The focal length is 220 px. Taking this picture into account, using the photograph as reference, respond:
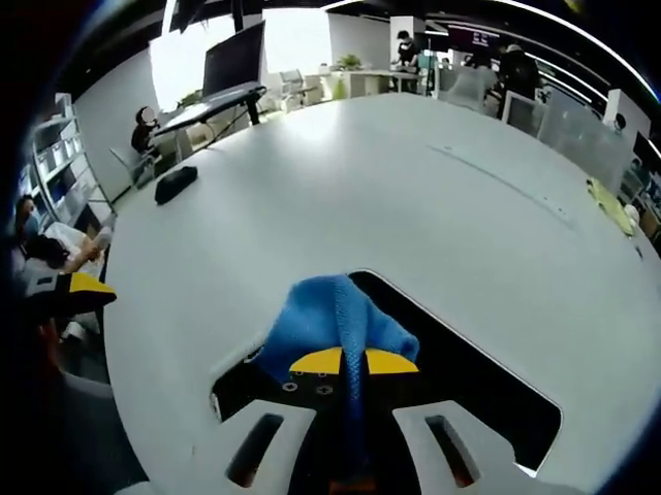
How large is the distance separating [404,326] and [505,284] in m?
0.108

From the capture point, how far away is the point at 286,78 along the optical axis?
9.675 feet

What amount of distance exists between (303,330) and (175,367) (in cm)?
12.6

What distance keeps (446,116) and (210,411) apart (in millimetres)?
786

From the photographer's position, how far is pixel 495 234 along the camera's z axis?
0.194m

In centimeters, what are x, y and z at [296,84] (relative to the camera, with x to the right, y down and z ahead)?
(-89.4, -316.1, 311.5)

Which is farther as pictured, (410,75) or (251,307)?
(410,75)

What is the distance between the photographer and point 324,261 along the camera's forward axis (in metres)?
0.184

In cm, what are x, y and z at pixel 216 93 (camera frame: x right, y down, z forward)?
(-46.1, -57.3, 52.3)

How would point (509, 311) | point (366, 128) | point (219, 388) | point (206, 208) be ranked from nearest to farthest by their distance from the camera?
point (219, 388) → point (509, 311) → point (206, 208) → point (366, 128)

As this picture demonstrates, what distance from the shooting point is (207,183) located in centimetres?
30.5

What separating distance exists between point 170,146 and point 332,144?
7.713ft

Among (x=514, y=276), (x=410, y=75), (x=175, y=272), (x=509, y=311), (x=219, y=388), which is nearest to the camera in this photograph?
(x=219, y=388)

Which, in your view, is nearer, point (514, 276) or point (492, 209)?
point (514, 276)

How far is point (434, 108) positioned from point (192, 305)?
0.807 meters

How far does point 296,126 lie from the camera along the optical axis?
1.477 ft

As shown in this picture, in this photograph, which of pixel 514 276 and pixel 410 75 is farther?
pixel 410 75

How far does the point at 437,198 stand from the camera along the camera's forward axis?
23.4 centimetres

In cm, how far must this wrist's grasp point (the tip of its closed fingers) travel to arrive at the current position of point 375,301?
3.3

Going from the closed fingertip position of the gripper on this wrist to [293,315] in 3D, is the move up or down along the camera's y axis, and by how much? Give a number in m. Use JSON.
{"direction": "up", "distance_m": 0.018}

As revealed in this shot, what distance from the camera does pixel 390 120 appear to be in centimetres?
45.0

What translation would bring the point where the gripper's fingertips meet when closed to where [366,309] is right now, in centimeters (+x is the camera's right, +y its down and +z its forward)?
(0.1, -2.2, -0.3)

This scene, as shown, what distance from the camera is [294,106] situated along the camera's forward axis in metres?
3.479

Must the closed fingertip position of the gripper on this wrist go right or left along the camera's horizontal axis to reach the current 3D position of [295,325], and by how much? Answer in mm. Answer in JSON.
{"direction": "left", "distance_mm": 40}

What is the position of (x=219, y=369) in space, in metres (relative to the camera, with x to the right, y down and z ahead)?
(-0.090, 0.085, 0.122)

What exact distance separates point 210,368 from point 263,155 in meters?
0.348

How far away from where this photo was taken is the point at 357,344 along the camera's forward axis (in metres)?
0.107
